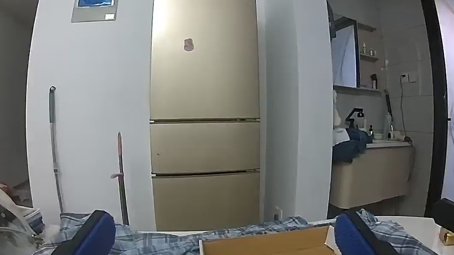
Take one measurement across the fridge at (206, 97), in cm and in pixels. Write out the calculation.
True span ≈ 51.4 cm
Opposite edges: (150, 97), (259, 97)
Span in pixels = 259 - 150 = 109 px
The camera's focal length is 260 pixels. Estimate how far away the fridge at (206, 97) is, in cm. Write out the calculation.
Depth = focal length × true span / span in pixels = 260 × 51.4 / 109 = 122.6 cm
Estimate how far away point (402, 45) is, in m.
1.843
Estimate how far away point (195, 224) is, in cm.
123.0
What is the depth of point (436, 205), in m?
0.138
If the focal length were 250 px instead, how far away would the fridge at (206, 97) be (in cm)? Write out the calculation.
Depth = focal length × true span / span in pixels = 250 × 51.4 / 109 = 117.9 cm
